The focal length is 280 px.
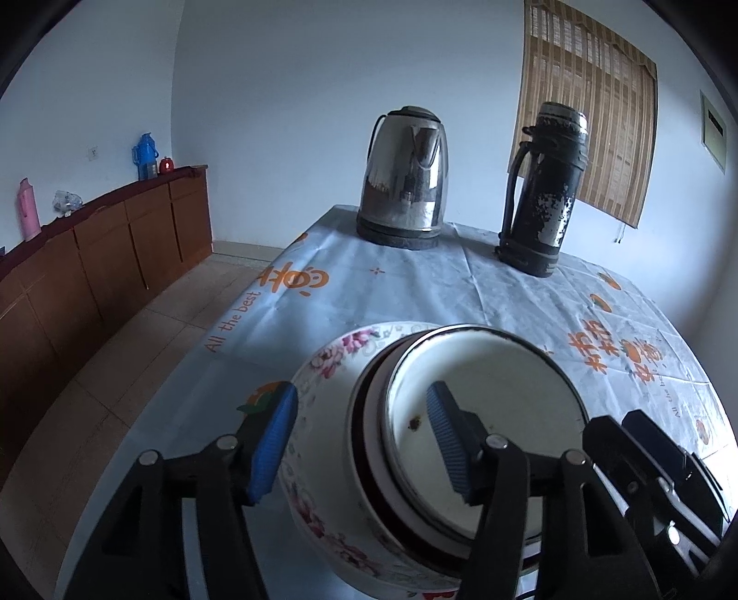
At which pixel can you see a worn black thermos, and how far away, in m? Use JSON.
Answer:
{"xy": [544, 189], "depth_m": 0.374}

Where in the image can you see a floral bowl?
(322, 415)

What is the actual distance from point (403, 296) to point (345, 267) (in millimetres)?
97

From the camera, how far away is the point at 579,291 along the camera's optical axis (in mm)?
432

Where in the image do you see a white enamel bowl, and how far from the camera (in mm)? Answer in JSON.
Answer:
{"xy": [488, 396], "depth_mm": 146}

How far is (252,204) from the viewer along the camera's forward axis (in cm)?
189.8

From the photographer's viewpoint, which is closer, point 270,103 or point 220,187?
point 270,103

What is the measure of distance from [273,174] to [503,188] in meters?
1.54

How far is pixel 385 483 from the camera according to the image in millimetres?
79

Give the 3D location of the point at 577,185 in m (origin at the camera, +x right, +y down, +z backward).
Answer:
(0.391, -0.235, -0.355)

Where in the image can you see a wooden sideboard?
(92,258)

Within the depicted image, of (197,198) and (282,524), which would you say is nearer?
(282,524)

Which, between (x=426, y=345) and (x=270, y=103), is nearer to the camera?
(x=426, y=345)

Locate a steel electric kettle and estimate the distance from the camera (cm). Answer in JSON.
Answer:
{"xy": [403, 180], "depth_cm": 42.0}

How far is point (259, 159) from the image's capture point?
1.68 metres

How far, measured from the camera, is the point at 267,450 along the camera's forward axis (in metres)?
0.08

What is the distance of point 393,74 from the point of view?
120.0cm

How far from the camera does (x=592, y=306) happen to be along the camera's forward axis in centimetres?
39.2

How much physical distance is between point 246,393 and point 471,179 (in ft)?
5.71

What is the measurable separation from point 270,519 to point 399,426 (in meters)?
0.10

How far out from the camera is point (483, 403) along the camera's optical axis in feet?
0.48

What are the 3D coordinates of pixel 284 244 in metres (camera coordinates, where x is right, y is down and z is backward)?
(-0.580, -0.542, -2.042)
